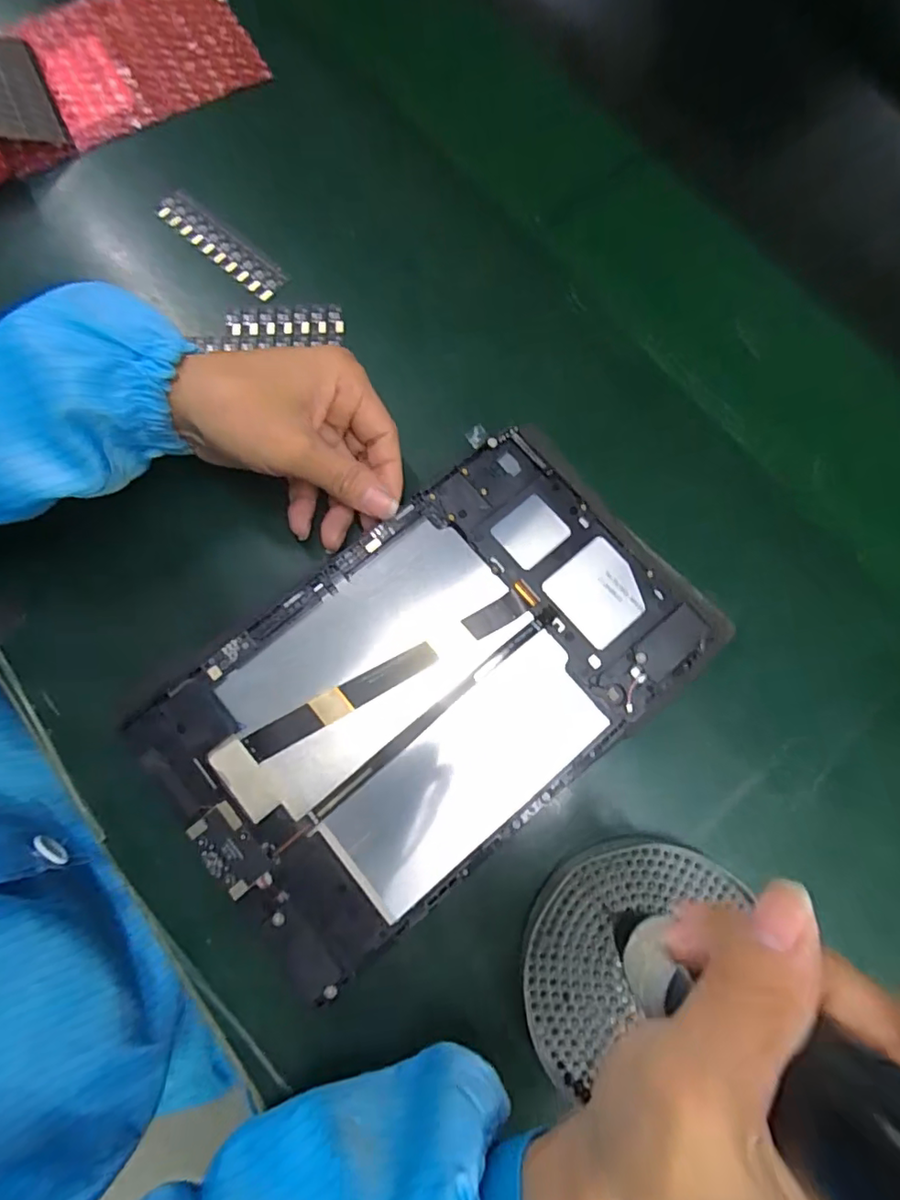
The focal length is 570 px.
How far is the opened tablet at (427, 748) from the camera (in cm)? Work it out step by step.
Edge pixels: (212, 876), (613, 513)
Physical size ~ 25.3 cm
Size in pixels = sqrt((613 - 212)**2 + (876 - 513)**2) = 541 px
Distance from the camera = focal length * physical size / size in pixels = 570 * 25.3 / 541 = 26.7 cm
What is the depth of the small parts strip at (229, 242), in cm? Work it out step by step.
Edge pixels: (163, 198), (278, 292)
Physical size ~ 9.1 cm
Size in pixels = sqrt((278 - 163)**2 + (292 - 198)**2) = 149 px
Distance from the camera = focal length * physical size / size in pixels = 570 * 9.1 / 149 = 34.8 cm
